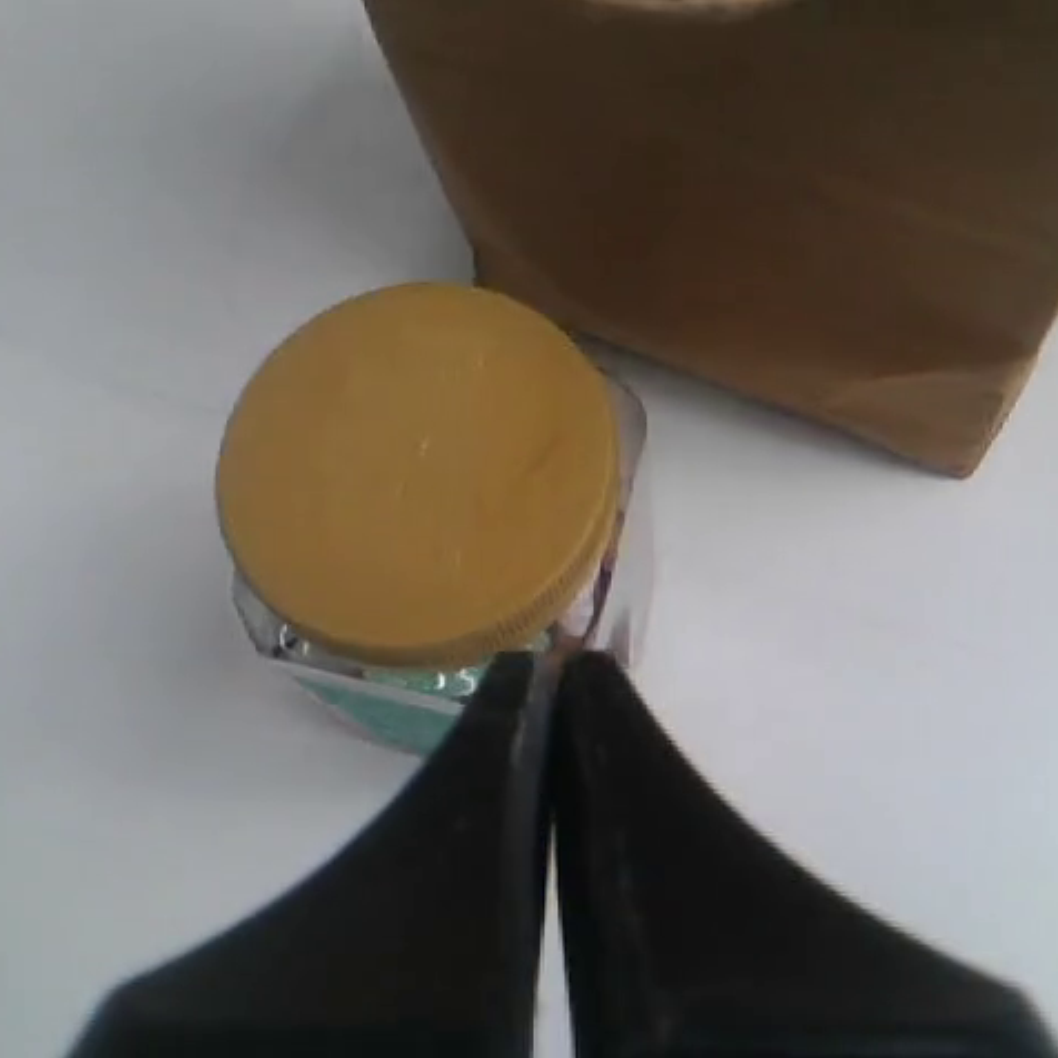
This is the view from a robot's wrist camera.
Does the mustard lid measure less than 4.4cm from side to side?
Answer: no
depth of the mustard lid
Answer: 25.2cm
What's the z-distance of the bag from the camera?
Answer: 30.6cm
